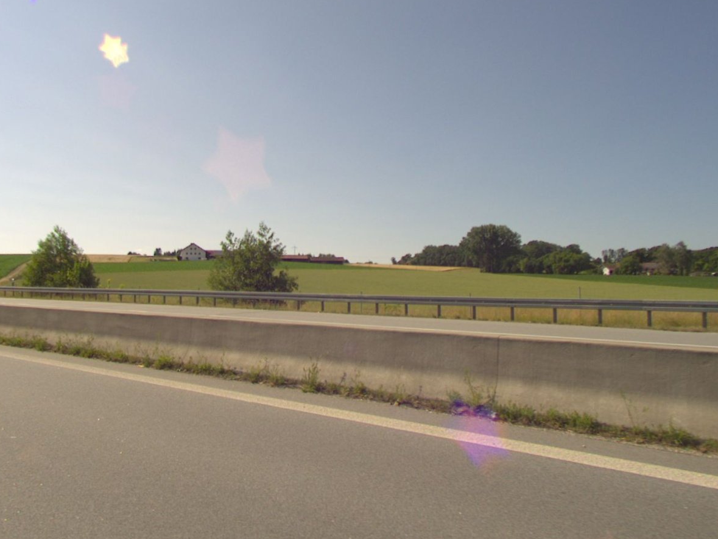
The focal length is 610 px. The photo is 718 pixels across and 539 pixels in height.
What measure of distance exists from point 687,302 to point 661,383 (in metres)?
14.1

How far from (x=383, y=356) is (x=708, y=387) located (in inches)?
127

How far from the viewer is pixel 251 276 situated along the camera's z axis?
109 feet

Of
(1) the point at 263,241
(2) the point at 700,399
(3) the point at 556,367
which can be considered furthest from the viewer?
(1) the point at 263,241

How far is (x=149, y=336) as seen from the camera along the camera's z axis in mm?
9903

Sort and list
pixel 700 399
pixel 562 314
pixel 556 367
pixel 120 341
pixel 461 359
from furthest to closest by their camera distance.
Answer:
pixel 562 314
pixel 120 341
pixel 461 359
pixel 556 367
pixel 700 399

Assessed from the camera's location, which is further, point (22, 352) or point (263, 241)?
point (263, 241)

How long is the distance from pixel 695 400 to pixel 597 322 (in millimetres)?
16614

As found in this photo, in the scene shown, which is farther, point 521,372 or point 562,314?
point 562,314

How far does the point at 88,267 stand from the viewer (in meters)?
43.5

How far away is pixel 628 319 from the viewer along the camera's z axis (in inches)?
838

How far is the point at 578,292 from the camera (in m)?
22.6

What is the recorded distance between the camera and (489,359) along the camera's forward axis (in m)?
6.68

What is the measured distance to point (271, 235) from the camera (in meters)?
34.3

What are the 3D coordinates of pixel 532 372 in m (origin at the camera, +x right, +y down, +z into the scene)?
(1.73, 1.01, 6.44)

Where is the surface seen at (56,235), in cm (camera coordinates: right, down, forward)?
(-2429, -265, 4618)

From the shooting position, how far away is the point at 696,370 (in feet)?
18.7

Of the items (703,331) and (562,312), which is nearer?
(703,331)

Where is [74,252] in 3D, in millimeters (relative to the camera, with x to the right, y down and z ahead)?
(-22043, -1265, 44690)

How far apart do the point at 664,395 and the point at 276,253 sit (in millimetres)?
28628

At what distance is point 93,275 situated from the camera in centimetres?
4503

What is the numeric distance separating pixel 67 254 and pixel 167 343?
133ft

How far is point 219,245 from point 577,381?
102 feet
